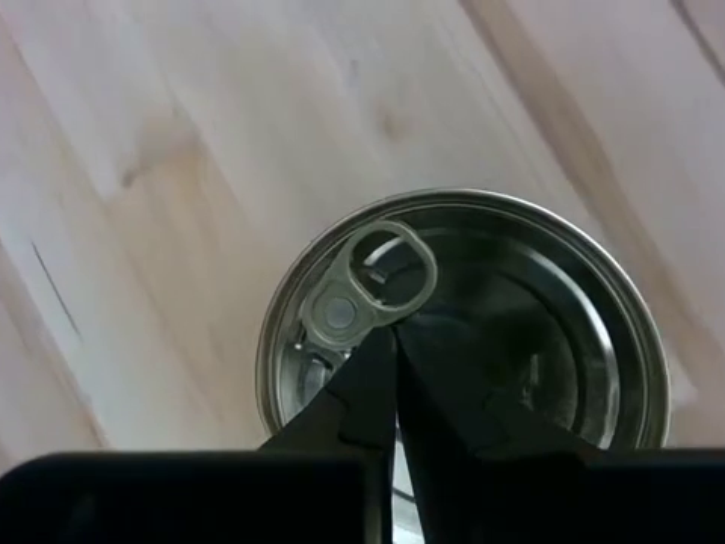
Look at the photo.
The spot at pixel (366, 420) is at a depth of 7 centimeters.
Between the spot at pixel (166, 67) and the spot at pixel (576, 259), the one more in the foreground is the spot at pixel (576, 259).
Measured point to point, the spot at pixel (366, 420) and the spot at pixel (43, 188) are 16 centimeters apart.
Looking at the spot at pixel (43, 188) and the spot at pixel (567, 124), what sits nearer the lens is the spot at pixel (567, 124).
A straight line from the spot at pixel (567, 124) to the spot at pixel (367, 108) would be 6 centimeters long.
